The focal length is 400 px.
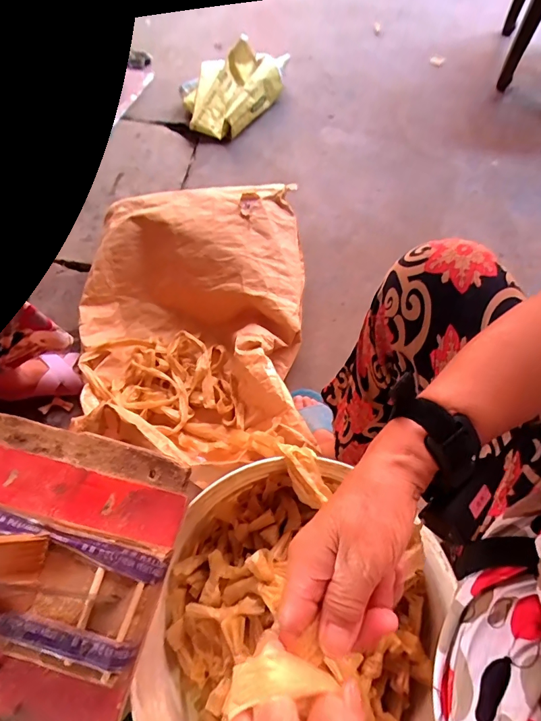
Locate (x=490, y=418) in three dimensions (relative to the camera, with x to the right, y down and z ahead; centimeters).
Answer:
(15.0, 4.0, 27.7)

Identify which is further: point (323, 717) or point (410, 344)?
point (410, 344)

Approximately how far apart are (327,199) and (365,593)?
933 millimetres

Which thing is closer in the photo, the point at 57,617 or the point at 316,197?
the point at 57,617

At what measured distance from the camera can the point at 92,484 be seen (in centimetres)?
34.0

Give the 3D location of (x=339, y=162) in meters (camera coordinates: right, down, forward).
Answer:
(0.177, -0.507, 1.030)

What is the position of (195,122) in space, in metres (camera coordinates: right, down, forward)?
(-0.200, -0.633, 1.071)

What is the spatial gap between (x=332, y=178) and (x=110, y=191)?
1.887ft

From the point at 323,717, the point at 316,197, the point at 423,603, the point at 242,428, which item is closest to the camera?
the point at 323,717

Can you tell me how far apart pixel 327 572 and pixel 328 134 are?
1.140 m

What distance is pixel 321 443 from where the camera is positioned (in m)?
0.691

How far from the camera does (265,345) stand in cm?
78.2

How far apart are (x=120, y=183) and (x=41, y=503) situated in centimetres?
95.1

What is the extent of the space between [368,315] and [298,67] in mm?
988

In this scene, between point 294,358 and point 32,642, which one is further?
point 294,358

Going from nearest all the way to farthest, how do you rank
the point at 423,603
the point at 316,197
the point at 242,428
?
the point at 423,603, the point at 242,428, the point at 316,197

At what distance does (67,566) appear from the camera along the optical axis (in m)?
0.299

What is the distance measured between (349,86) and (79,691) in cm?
125.0

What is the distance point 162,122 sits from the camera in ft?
3.608

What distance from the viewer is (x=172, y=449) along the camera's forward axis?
2.288ft

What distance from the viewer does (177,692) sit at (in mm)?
408

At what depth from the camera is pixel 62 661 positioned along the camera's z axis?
26.9cm

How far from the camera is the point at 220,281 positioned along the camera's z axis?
0.810 meters
